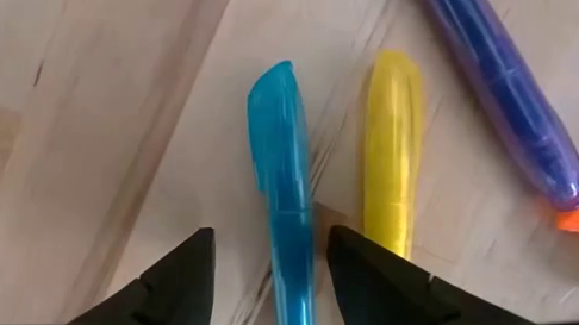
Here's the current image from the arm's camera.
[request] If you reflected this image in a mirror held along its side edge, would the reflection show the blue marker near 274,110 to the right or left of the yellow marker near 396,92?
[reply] Right.
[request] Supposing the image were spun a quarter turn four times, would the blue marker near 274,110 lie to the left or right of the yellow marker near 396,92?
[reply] Left.
